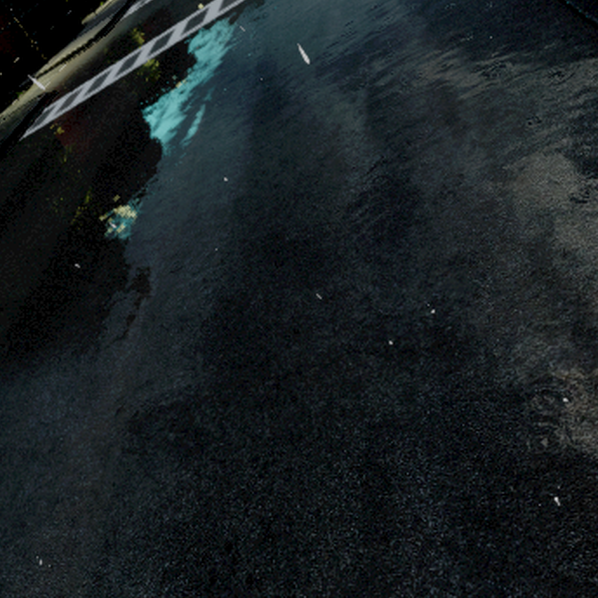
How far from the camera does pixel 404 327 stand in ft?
14.4

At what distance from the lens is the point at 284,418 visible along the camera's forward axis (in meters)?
4.24

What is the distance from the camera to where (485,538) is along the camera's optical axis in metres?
3.10

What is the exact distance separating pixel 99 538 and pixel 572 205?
4.38 metres

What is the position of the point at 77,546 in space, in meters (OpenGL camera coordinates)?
(-1.76, -1.95, -4.18)

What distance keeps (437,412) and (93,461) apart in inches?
118

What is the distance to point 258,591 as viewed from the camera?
3364 mm

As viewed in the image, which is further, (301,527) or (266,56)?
(266,56)

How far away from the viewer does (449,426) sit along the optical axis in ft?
11.9

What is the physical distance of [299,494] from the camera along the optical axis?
3720 mm

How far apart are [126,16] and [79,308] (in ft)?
95.1

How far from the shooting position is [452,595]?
2.97 meters

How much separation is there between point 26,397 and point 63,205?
18.8 feet

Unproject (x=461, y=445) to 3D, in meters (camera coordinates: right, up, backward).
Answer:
(0.92, -0.87, -3.52)

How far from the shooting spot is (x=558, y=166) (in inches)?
194

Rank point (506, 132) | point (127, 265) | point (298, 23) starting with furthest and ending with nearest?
point (298, 23), point (127, 265), point (506, 132)

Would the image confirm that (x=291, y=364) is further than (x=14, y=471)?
No

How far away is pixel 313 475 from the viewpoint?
378cm

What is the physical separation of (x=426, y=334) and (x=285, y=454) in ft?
4.38

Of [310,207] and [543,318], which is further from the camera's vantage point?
[310,207]

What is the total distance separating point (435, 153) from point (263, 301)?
230 centimetres

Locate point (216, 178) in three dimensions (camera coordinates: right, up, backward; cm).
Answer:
(-125, 177, -799)

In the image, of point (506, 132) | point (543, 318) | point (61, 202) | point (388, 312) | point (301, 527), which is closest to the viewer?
point (301, 527)
